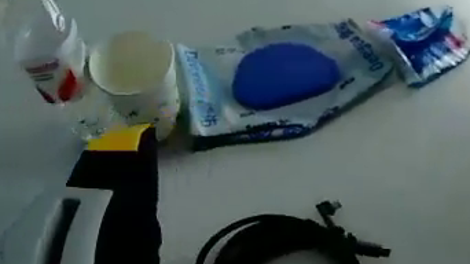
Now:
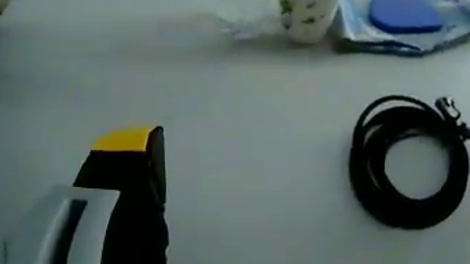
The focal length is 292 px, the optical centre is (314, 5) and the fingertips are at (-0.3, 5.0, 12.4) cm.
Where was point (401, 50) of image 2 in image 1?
[274, 133]
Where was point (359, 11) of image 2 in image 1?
[221, 85]
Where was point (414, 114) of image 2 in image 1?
[284, 229]
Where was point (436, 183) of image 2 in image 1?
out of view
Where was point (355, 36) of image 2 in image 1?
[208, 129]
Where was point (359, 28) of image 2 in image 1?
[217, 113]
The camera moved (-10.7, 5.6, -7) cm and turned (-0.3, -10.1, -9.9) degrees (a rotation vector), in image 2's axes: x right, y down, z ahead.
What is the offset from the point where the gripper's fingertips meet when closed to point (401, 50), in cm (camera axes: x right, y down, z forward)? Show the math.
Same point in image 1: (274, 133)
Lens distortion: too large to triangulate
Estimated depth ≈ 30.8 cm
Right of the camera ≈ 9.6 cm
Down from the camera ≈ 5.0 cm
From the fingertips = (right, down, depth) - fingertips = (9.6, 5.0, 30.8) - (-0.3, 5.0, 12.4) = (9.9, 0.0, 18.4) cm
Is that point where the fingertips would close? no
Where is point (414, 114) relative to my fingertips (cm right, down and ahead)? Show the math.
Same point in image 1: (284, 229)
Lens distortion: too large to triangulate
Estimated depth ≈ 23.4 cm
Right of the camera ≈ 8.8 cm
Down from the camera ≈ 9.7 cm
From the fingertips = (right, down, depth) - fingertips = (8.8, 9.7, 23.4) - (-0.3, 5.0, 12.4) = (9.1, 4.7, 11.0) cm
Is that point where the fingertips would close? no
